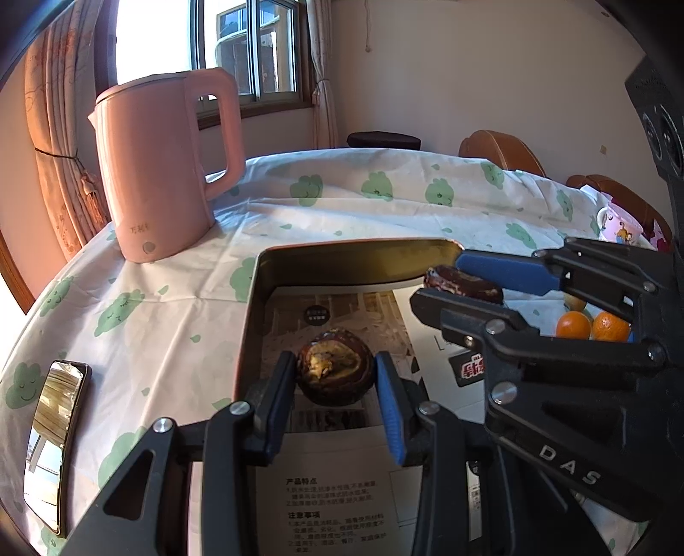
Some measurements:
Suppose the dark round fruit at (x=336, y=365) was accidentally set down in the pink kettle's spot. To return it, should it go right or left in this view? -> Right
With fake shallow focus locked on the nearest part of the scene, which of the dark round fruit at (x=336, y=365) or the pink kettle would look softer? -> The pink kettle
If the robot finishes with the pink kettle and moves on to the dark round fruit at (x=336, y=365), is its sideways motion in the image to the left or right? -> Right
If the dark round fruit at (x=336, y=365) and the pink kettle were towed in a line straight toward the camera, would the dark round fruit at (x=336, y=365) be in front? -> Yes
